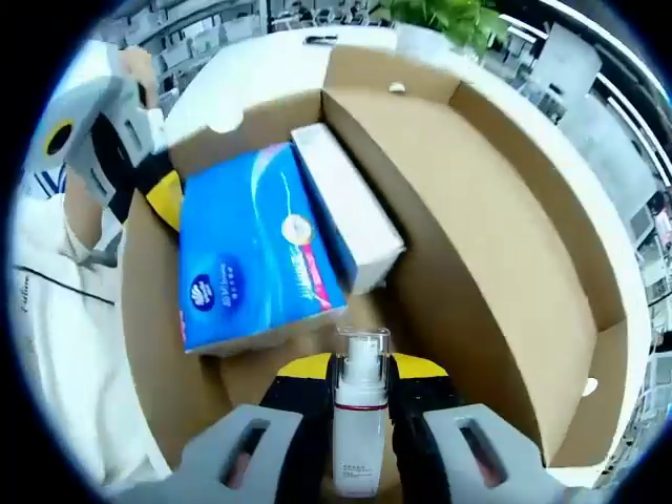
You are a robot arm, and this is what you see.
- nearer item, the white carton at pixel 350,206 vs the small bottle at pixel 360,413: The small bottle
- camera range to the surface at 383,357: 10.6 centimetres
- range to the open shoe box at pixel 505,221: 10.7 centimetres
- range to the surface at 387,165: 10.7 centimetres
